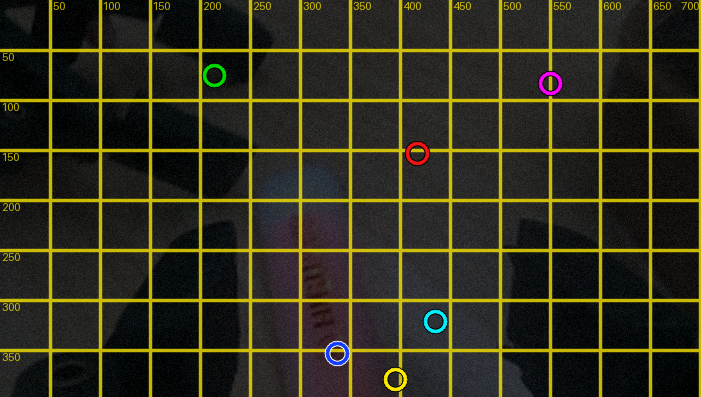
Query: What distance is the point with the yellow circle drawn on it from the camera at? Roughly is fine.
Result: Somewhere near 14 centimeters.
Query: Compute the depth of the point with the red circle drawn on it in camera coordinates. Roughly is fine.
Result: Approximately 19 centimeters.
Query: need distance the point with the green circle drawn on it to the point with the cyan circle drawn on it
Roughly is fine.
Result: It's about 15 centimeters.
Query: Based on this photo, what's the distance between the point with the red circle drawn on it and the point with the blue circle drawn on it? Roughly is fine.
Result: approx 8 centimeters
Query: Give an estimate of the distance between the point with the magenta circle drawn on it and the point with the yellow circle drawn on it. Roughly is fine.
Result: Approximately 12 centimeters.
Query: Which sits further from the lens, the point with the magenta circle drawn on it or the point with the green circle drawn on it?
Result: The point with the green circle drawn on it is more distant.
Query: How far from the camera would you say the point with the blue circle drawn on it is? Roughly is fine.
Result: Close to 13 centimeters.
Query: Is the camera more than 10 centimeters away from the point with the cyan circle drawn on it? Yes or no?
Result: Yes
